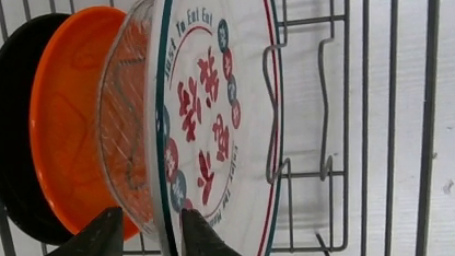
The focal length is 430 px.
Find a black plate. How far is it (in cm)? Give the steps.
Location: (12, 73)
Endpoints: (23, 26), (27, 234)
Apparent size = √((27 - 23)² + (234 - 26)²) = 208 px
Physical size ≈ 11.8 cm
Depth = focal length × physical size / apparent size = 430 × 11.8 / 208 = 24.4 cm
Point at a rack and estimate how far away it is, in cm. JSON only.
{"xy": [328, 172], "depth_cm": 33.4}
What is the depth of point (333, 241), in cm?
34.7
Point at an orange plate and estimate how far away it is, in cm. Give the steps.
Location: (68, 73)
Endpoints: (70, 231), (79, 12)
Apparent size = √((79 - 70)² + (231 - 12)²) = 219 px
Physical size ≈ 12.1 cm
Depth = focal length × physical size / apparent size = 430 × 12.1 / 219 = 23.8 cm
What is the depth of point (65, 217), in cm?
23.4
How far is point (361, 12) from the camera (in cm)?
30.0
